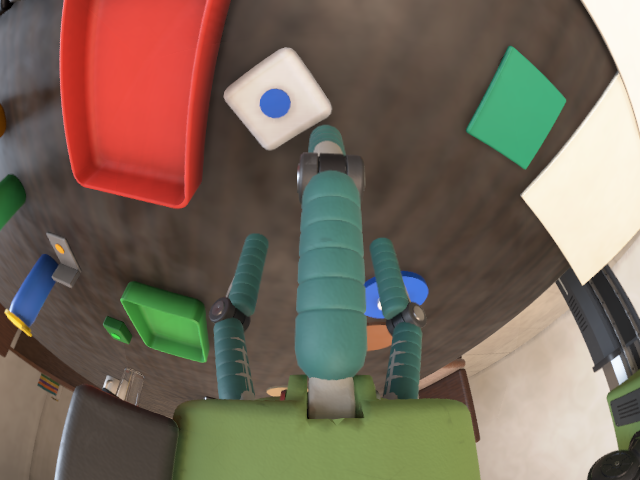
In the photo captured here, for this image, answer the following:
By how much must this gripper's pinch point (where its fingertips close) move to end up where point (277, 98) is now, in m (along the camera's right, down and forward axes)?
(-0.019, -0.055, -0.027)

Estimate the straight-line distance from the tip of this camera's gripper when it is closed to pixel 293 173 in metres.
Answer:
0.038

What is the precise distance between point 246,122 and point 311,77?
37 mm

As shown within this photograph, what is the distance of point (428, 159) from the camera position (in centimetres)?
13.9

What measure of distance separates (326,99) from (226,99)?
4.7 centimetres

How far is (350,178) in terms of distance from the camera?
0.060 m

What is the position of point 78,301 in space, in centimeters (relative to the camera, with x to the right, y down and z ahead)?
(-36.6, 9.3, 27.1)

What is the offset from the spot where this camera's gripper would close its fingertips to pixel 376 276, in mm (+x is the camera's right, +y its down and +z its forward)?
(29, 27, 5)

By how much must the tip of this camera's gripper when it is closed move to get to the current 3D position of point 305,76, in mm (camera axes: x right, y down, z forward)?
(-7, -63, -32)

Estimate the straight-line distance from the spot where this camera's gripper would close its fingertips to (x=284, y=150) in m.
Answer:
0.046

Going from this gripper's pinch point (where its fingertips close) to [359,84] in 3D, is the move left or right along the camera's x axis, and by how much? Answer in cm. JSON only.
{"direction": "right", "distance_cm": 1.9}

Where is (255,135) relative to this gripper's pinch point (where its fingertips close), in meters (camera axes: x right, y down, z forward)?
(-0.032, -0.043, -0.013)

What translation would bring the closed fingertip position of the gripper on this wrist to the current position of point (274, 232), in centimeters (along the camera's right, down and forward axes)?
(-3.2, 0.3, 4.7)

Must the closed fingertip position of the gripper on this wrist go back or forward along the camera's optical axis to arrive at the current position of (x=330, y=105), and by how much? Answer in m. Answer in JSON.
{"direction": "back", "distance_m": 0.020}

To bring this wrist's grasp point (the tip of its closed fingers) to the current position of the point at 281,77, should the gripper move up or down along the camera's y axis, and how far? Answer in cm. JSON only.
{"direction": "up", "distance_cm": 6.3}

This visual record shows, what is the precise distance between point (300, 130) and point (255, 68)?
3.7 cm

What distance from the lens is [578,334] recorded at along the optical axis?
1717 millimetres

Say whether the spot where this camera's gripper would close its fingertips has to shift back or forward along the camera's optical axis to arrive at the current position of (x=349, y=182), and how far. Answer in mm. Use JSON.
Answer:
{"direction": "back", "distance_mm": 73}

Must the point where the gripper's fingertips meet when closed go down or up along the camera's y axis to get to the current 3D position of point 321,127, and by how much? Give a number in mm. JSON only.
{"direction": "up", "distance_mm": 38}

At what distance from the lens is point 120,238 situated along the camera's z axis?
0.182 meters
